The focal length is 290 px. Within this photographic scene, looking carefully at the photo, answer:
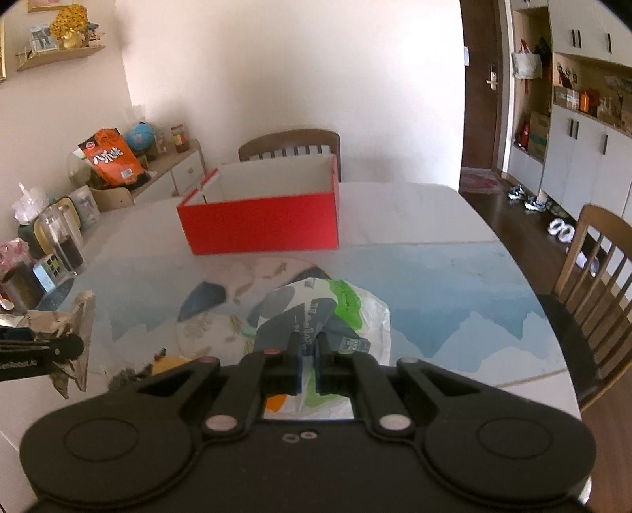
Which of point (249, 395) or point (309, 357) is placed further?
point (309, 357)

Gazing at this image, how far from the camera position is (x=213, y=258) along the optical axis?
0.53m

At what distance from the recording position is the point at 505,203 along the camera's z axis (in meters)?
2.14

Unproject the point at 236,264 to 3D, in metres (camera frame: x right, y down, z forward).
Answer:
(-0.129, -0.009, 0.502)

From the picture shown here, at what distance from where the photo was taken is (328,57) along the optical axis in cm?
100.7

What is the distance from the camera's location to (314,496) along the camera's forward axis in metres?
0.04

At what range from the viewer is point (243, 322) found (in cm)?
39.1

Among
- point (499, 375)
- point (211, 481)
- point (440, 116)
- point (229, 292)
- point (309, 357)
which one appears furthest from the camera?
point (440, 116)

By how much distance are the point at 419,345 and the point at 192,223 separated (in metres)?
0.41

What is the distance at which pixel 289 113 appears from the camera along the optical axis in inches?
46.66

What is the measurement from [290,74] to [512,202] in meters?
2.19

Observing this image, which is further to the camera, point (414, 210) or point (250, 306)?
point (414, 210)

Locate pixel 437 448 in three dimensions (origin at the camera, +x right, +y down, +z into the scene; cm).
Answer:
(2.5, 3.5, 4.6)

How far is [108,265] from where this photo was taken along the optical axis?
0.56 meters

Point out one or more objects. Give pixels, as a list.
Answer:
- white plastic bag [348, 312]

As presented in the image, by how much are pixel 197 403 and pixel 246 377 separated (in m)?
0.02

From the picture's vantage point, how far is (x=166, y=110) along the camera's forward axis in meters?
1.18

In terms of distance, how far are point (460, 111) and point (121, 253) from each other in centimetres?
141.5
